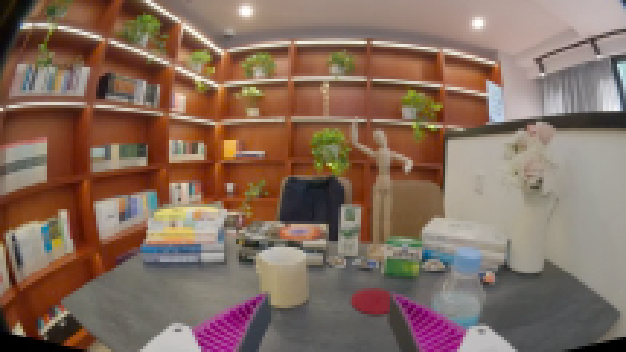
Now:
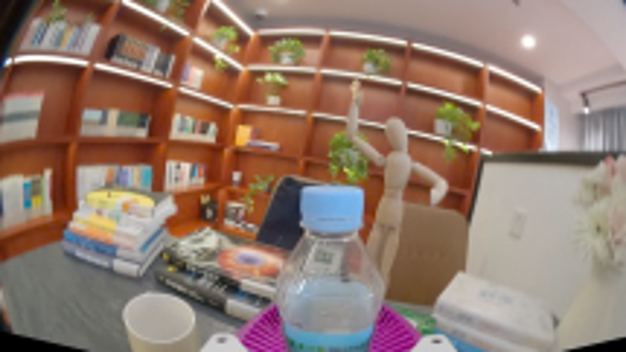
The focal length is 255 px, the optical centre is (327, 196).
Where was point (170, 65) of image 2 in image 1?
[157, 94]
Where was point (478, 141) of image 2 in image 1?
[443, 119]
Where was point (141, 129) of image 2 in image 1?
[141, 158]
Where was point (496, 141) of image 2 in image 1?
[459, 116]
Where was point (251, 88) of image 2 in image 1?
[230, 104]
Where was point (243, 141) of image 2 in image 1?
[231, 153]
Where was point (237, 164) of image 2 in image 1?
[228, 176]
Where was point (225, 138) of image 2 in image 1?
[214, 153]
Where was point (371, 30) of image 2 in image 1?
[332, 35]
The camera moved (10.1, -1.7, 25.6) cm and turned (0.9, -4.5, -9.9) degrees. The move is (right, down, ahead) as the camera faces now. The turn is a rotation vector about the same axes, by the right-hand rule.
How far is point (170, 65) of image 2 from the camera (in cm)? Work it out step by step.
In image 1: (157, 94)
Lens distortion: too large to triangulate
Estimated depth ≈ 145.6 cm
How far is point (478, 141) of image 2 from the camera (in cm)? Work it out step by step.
In image 1: (443, 119)
Lens distortion: too large to triangulate
Estimated depth ≈ 200.1 cm
